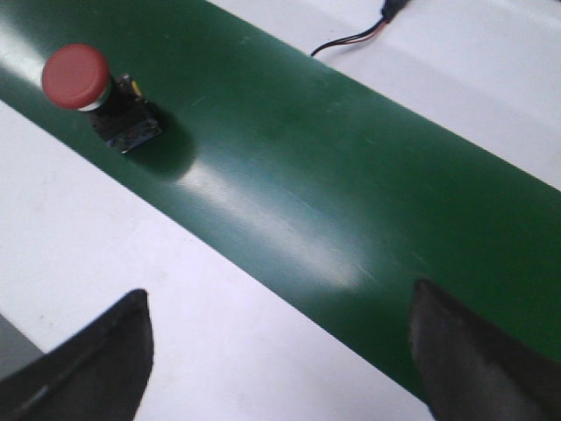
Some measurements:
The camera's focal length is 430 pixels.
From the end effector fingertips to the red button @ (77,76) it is 16 cm.
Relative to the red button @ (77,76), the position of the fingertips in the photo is lower.
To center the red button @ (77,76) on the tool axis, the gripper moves 10 cm left and 5 cm up.
